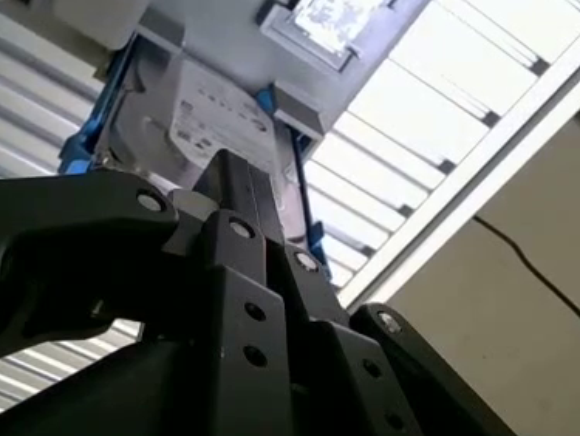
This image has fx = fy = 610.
Question: Which of the surface at x=444, y=262 or the surface at x=314, y=300 is the shorter distance from the camera?
Answer: surface at x=314, y=300

Question: Judging from the image, how far is the surface at x=84, y=150 from the surface at x=444, y=262 (cm)?
Answer: 136.5

Question: Which is more close to camera, the surface at x=446, y=286 or the surface at x=19, y=121?
Answer: surface at x=19, y=121

Question: Depth of the surface at x=84, y=150 from the viewer (cm)?
Answer: 20.8

Question: Next: the surface at x=427, y=3 or the surface at x=520, y=224, which is closer to the camera?
Answer: surface at x=427, y=3

Question: what's the real distance the surface at x=446, y=286 to the surface at x=19, y=121
(Unit: cm)
Answer: 131.3

